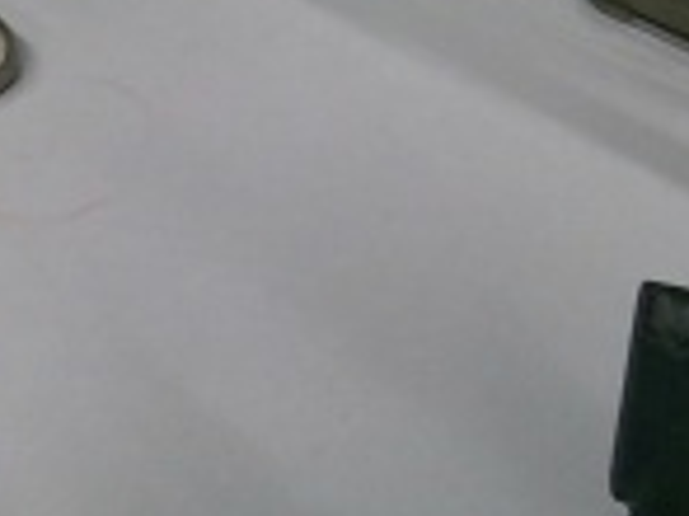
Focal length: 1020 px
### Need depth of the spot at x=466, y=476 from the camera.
15.4 cm

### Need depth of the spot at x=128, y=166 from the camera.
19.3 cm

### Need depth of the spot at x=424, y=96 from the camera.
20.1 cm

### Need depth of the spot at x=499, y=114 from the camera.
19.7 cm

